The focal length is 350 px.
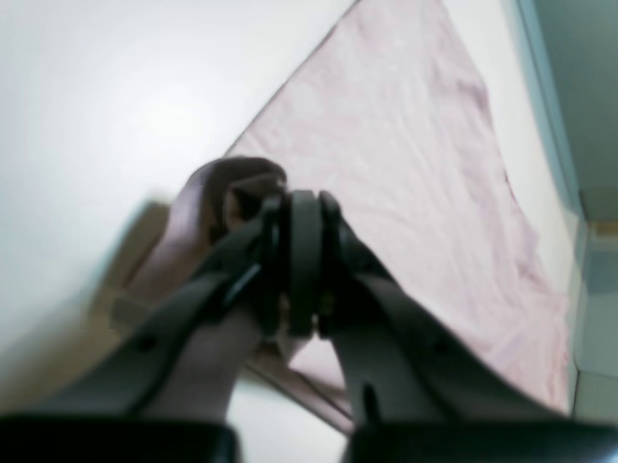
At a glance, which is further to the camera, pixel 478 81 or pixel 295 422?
pixel 478 81

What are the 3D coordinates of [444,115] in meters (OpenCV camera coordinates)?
(0.116, -0.100, 0.308)

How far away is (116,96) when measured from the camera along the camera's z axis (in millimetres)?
130

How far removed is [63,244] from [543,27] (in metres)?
0.661

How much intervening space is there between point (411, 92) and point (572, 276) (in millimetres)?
574

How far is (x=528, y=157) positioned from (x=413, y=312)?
496 mm

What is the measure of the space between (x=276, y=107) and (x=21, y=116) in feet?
0.359

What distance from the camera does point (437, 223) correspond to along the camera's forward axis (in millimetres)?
292

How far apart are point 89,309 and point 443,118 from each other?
295mm

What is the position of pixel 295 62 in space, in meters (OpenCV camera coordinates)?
(-0.008, -0.094, 0.194)

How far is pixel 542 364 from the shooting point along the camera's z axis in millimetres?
462

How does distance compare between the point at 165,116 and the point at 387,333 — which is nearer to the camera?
the point at 387,333

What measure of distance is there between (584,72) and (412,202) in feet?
1.611

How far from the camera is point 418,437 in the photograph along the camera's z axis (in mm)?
40

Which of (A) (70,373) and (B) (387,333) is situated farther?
(A) (70,373)

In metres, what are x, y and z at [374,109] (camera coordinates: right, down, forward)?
(0.044, -0.083, 0.240)

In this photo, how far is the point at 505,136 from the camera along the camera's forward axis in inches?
16.26

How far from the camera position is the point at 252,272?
8.7 cm

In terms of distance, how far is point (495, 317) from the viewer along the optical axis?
363mm

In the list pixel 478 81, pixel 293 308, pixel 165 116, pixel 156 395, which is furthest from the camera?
pixel 478 81

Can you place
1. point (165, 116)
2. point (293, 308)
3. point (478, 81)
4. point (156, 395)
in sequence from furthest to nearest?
point (478, 81)
point (165, 116)
point (293, 308)
point (156, 395)

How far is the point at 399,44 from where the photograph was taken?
0.870ft

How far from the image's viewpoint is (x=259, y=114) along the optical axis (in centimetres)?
17.6
